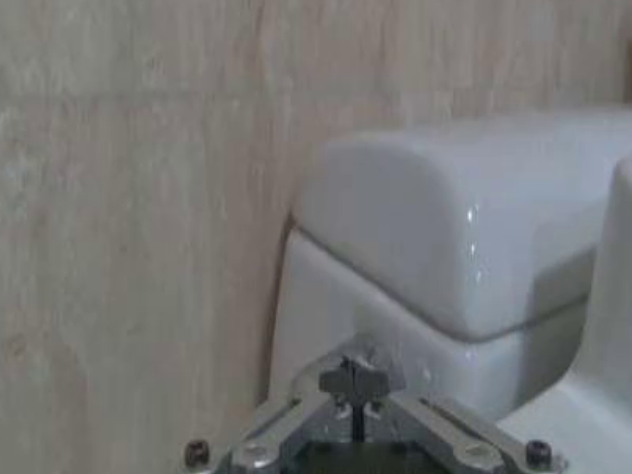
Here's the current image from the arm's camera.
(1) the depth at the spot at (548, 424)? A rough figure will do. Write numbers in words.
Solution: twenty centimetres
(2) The spot at (245, 58) is how far from the camera? A rough figure will do. Write numbers in words.
Solution: thirty-three centimetres
(3) Estimate depth: the spot at (165, 427). A rough figure will do. Write numbers in words.
Solution: thirty-four centimetres
(4) is the camera less than 15 centimetres away from the spot at (65, 413)
Write 1 for yes and 0 for no.
Solution: 0
(5) Report the depth value at the spot at (113, 379). A rough figure will do. Write numbers in words.
Solution: thirty-one centimetres
(6) Tell me the distance from the viewpoint to the spot at (290, 344). A rough figure will do. Write numbers in words.
Solution: thirty-four centimetres
(7) The spot at (221, 231) — depth? A rough figure will do. Write numbers in words.
Solution: thirty-four centimetres
